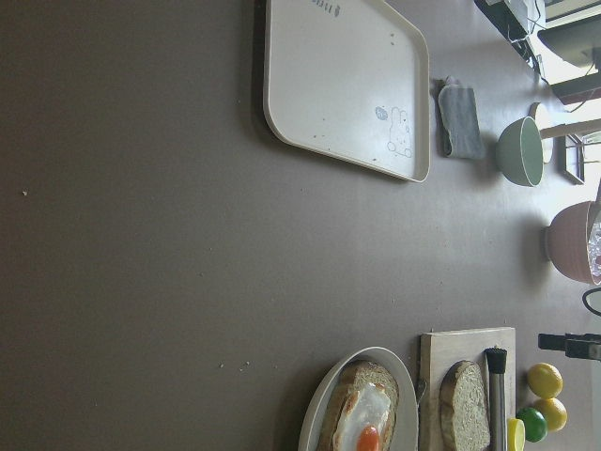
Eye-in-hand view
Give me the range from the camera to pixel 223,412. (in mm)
363 mm.
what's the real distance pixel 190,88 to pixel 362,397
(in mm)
340 mm.
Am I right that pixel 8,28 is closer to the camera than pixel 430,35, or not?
Yes.
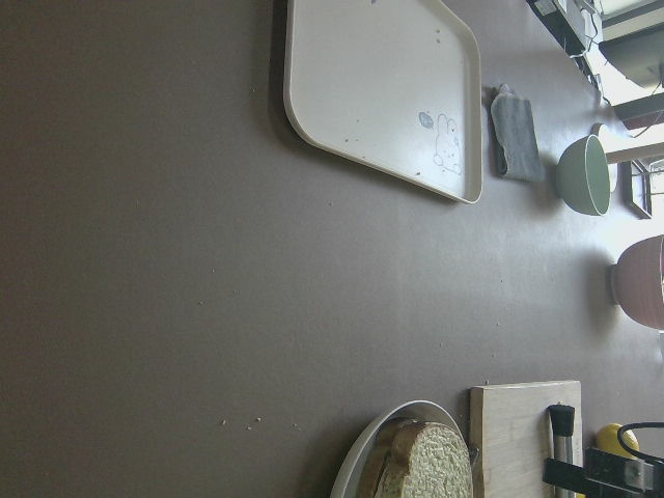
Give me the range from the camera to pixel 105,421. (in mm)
257 mm.
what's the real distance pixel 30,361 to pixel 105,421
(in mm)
51 mm.
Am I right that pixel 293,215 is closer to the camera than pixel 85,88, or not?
No.
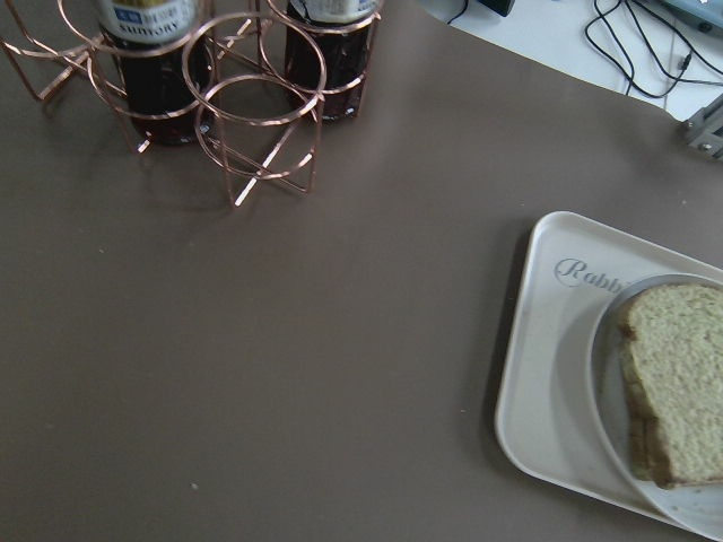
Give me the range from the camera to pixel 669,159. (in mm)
505 mm.
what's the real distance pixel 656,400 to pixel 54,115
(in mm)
498 mm.
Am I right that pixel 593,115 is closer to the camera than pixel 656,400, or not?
No.
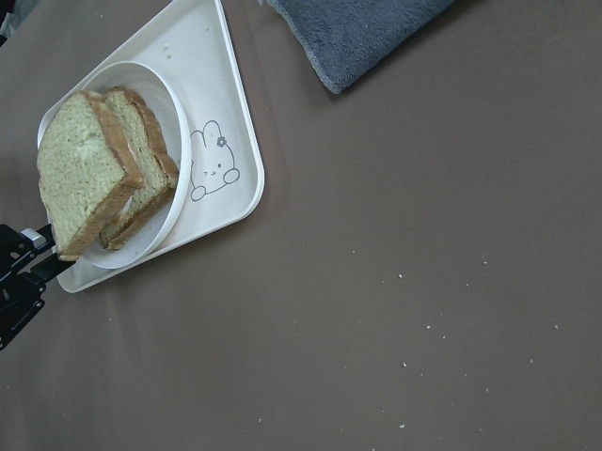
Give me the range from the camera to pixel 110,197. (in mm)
377 mm.
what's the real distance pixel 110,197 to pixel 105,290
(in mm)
136 mm.
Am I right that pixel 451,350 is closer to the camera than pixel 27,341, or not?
Yes.
